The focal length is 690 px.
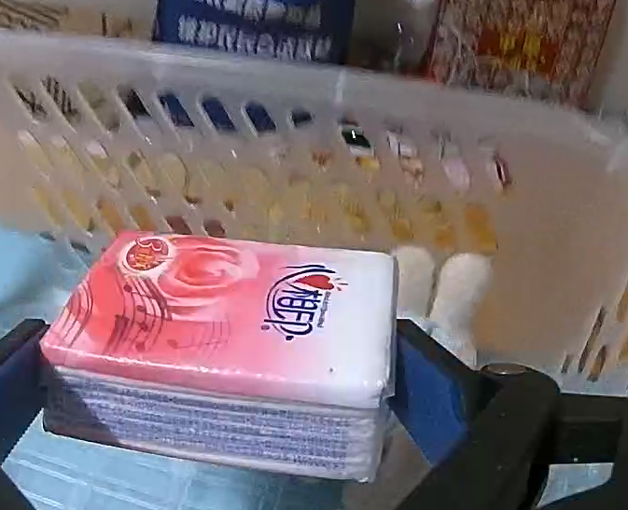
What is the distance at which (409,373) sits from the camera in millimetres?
122

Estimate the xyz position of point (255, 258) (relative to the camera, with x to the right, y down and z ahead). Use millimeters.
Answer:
(-12, 1, 139)

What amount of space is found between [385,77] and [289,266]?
110 mm

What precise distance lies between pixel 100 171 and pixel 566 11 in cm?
84.5

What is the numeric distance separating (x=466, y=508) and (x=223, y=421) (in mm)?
61

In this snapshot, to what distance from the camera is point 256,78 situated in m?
0.229

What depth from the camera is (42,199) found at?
28.3 cm

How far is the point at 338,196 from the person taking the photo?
0.830 feet

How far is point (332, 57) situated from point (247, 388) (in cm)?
82.2

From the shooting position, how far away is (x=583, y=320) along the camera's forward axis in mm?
220

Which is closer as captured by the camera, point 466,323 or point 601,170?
point 601,170

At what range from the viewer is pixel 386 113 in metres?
0.229

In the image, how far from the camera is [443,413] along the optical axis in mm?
109

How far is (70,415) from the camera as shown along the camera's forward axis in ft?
0.400

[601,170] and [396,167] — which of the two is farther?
[396,167]

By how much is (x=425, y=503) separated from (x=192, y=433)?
6.2 centimetres

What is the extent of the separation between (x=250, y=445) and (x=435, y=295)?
146 millimetres

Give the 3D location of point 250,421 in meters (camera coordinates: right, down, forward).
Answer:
(-0.010, 0.029, 0.119)

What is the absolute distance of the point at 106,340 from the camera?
0.394ft

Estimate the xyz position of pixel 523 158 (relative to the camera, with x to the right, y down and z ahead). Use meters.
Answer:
(0.072, -0.031, 0.229)
